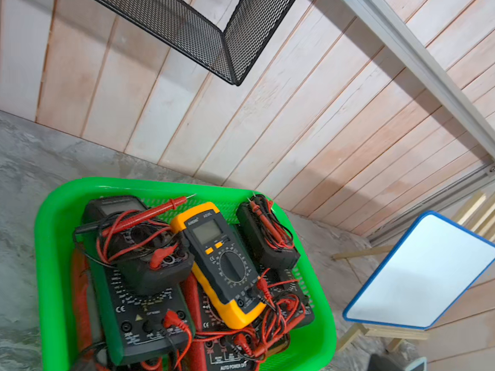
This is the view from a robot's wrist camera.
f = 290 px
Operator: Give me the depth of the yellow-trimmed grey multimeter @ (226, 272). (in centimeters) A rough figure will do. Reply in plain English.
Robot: From the lens, the yellow-trimmed grey multimeter @ (226, 272) is about 32 cm away.
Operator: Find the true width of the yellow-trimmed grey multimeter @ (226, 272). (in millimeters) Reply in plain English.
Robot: The yellow-trimmed grey multimeter @ (226, 272) measures 65 mm across.
